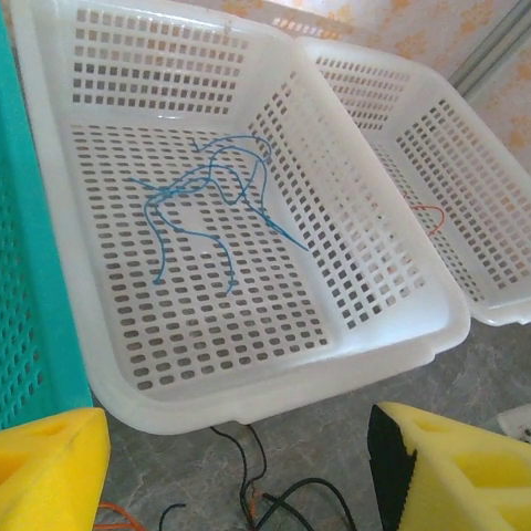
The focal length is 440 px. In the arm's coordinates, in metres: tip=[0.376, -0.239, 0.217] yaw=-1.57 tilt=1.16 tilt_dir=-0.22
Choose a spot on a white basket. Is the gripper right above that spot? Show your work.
White basket: at (129, 82)
Where the gripper would land: (81, 530)
Error right in the image ≈ -0.039 m (as if seen from straight overhead; perspective puts the point's pixel right of the landing spot)
Error up in the image ≈ 0.353 m
Image right, in the arm's axes = (cos(yaw), sin(yaw)) = (cos(-1.57), sin(-1.57)) = (0.001, -1.000)
Image up, in the arm's axes = (-sin(yaw), cos(yaw)) = (1.000, 0.001)
Move = error right × image right + error up × image up = -0.039 × (0.001, -1.000) + 0.353 × (1.000, 0.001) = (0.353, 0.039) m
New position = tip + move = (0.376, -0.239) + (0.353, 0.039) = (0.729, -0.200) m
Distance to move = √(0.353² + 0.039²) = 0.355 m
Lined up (within 0.02 m)? 0.355 ≥ 0.02, so no
